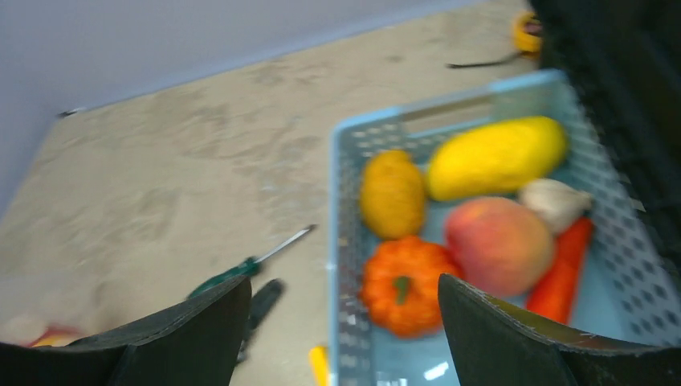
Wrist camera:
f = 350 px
how far ahead of the gripper tips is the peach along its axis
Report lengths in cm. Roughly is fine. Reply in plain English.
The forward distance from the fingertips along the approach axis to the peach is 7cm.
Is the orange pumpkin less than 20cm from the gripper's fingertips? Write 1 for yes and 0 for no.
1
From fingertips to the blue basket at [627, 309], what's the distance in cm? Roughly is fine. Reply in plain English.
Distance from the fingertips to the blue basket: 23cm.
